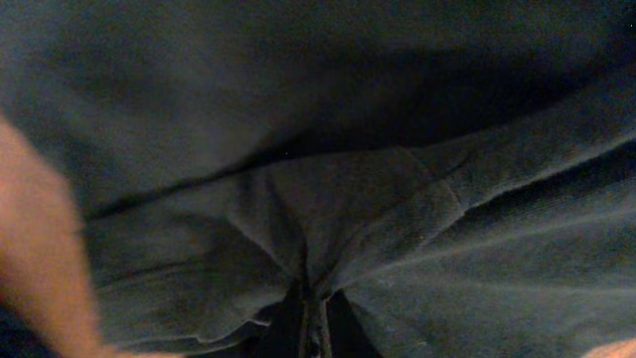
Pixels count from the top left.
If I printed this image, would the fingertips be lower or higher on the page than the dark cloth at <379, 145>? In the image, the fingertips appear lower than the dark cloth at <379, 145>.
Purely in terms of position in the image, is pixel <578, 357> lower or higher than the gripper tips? Pixel <578, 357> is lower in the image.
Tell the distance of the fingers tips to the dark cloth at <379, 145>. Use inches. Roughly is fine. Distance is 2 in.
